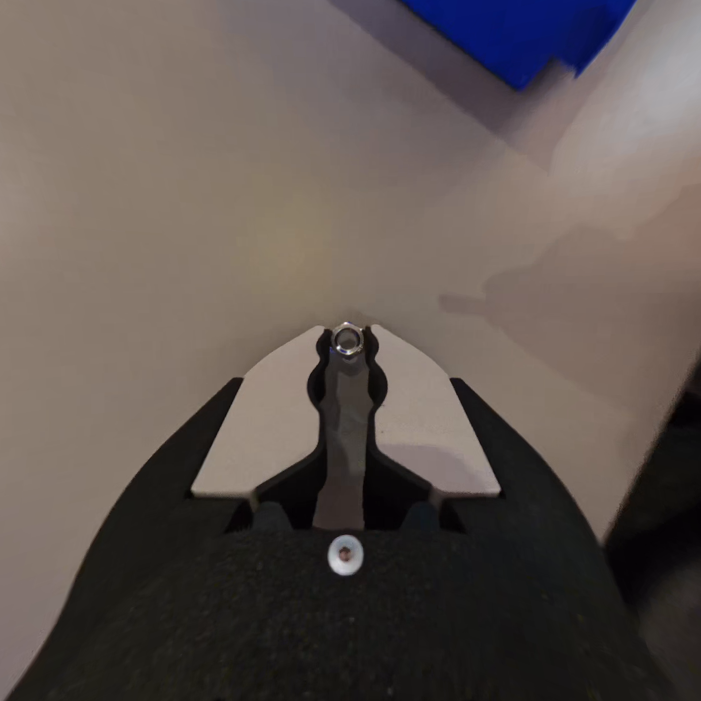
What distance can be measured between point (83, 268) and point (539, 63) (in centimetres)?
26.3

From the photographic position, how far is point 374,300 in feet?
0.54

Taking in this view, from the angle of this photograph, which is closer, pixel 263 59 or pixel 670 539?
pixel 263 59

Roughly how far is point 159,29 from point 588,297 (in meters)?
0.29

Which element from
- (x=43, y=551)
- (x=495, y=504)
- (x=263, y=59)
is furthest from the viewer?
(x=263, y=59)

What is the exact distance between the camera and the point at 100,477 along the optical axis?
0.14 metres

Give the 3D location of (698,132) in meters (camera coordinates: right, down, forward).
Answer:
(0.228, -0.143, 0.193)

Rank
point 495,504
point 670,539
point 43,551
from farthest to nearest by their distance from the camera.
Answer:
point 670,539 → point 43,551 → point 495,504

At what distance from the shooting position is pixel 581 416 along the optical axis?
0.565ft

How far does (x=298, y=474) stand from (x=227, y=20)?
0.797 ft

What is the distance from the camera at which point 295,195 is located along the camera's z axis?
16.3cm

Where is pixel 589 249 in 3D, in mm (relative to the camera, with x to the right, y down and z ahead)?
(146, -62, 180)

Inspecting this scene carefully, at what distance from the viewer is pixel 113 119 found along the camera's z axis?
156 mm

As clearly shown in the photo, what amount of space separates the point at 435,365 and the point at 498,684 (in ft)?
0.24

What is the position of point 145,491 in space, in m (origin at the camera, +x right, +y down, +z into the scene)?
(-0.043, 0.030, 0.062)

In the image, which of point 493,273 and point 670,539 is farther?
point 670,539

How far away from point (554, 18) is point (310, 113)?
0.12m

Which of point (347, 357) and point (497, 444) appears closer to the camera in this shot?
point (497, 444)

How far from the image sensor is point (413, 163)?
171 mm

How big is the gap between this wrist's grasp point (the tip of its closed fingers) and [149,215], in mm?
122

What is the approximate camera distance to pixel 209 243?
15.7cm

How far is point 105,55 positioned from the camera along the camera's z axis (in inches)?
6.21

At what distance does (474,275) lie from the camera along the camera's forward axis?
171 millimetres

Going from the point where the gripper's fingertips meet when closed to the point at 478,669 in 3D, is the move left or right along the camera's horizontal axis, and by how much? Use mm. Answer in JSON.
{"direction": "right", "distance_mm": 18}

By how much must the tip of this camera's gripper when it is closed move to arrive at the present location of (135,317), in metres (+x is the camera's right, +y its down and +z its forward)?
(-0.109, -0.007, 0.007)

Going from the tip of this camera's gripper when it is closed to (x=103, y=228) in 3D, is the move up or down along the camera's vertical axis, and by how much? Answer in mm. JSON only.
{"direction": "up", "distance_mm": 53}

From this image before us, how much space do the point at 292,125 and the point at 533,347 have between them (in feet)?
0.62
